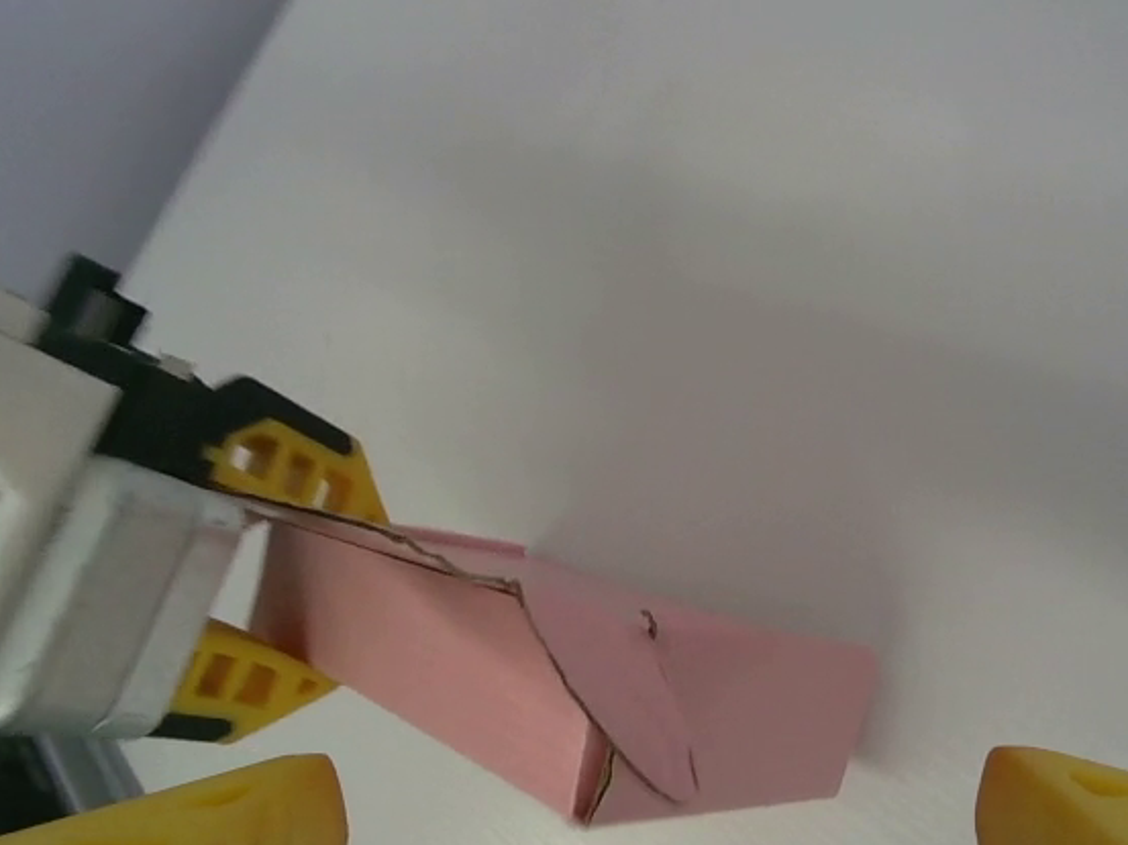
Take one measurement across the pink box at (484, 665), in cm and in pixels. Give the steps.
True size ≈ 17.0 cm
Edge pixels: (258, 599), (843, 770)
Apparent size = √((843 - 258)² + (770 - 599)²) = 609 px
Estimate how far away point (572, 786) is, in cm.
13.4
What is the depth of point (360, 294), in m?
0.436
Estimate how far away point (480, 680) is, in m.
0.155
